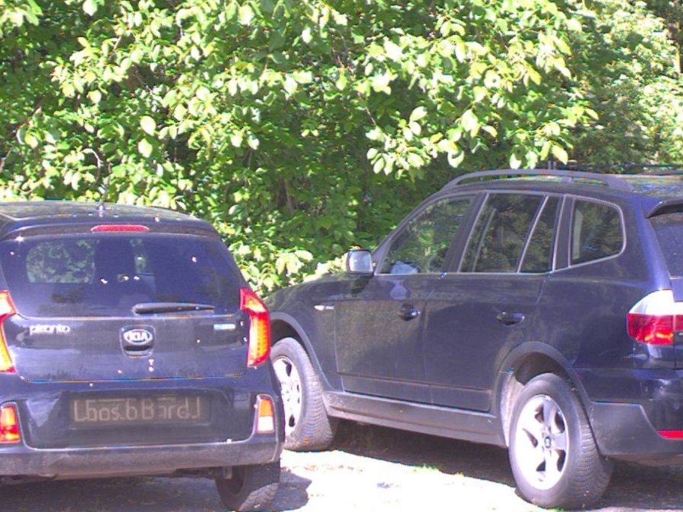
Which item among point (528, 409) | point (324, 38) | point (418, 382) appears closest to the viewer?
point (528, 409)

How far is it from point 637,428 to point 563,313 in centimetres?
86

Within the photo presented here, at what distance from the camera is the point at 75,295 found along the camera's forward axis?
1176 centimetres

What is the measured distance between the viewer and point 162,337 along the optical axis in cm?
1190

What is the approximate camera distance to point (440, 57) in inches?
772

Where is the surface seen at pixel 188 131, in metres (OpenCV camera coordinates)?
(-1.23, -1.00, 20.94)

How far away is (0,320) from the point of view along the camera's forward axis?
11.8 meters

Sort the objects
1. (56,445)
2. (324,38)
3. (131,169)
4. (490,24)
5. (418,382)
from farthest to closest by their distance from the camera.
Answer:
(131,169) → (490,24) → (324,38) → (418,382) → (56,445)

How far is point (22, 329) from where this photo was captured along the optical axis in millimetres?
11808

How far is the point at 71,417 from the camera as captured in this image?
11609 mm

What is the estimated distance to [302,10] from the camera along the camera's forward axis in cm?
1881

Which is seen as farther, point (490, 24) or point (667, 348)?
point (490, 24)

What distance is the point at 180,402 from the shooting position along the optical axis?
11.7 meters

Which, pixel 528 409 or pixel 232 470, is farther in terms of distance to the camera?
pixel 528 409

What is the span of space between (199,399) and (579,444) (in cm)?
198

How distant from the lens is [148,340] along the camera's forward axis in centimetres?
1187

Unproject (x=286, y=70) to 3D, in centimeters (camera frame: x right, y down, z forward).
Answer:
(-41, -137, 1929)

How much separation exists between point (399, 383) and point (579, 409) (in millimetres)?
2135

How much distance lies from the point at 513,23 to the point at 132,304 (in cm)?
883

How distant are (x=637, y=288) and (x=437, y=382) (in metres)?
1.75

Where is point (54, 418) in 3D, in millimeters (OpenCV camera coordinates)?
(-1274, 713, 11568)

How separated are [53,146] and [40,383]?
9269mm
